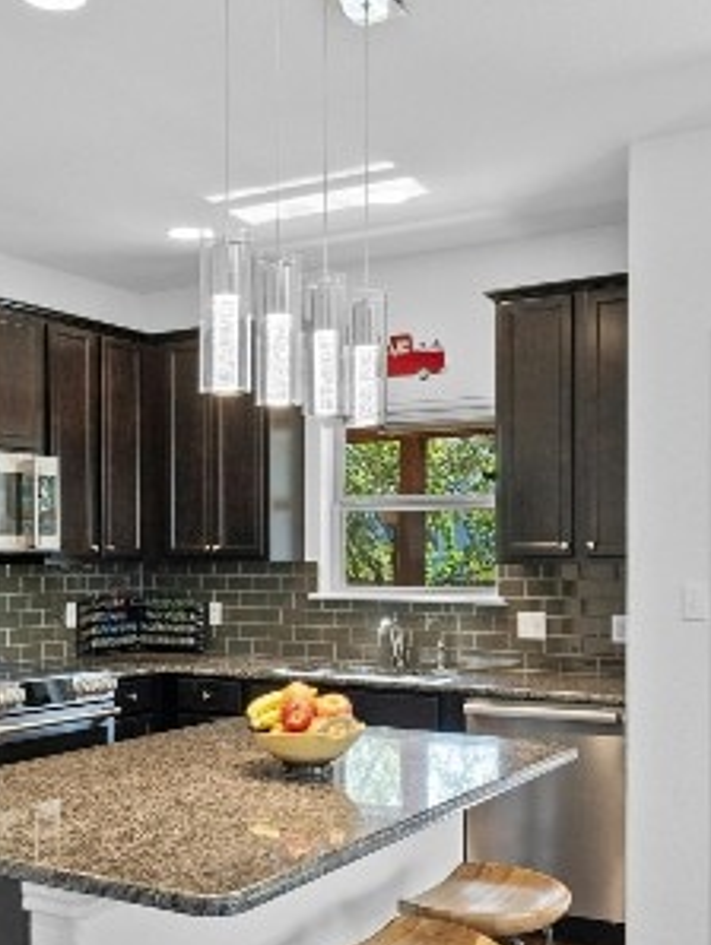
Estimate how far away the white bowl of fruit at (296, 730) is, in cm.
288.2
